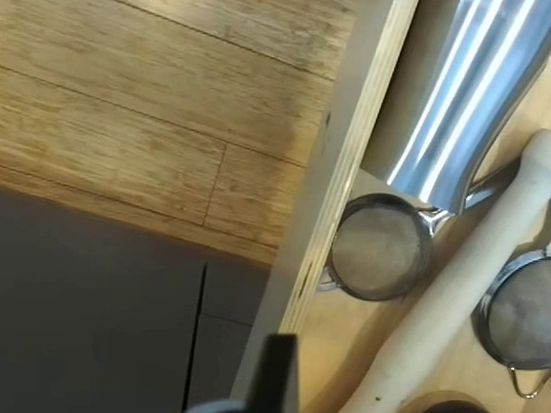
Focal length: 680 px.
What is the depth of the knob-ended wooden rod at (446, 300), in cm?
46.7
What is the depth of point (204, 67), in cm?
106.9
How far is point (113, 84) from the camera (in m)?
1.050
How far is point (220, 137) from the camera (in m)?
1.110
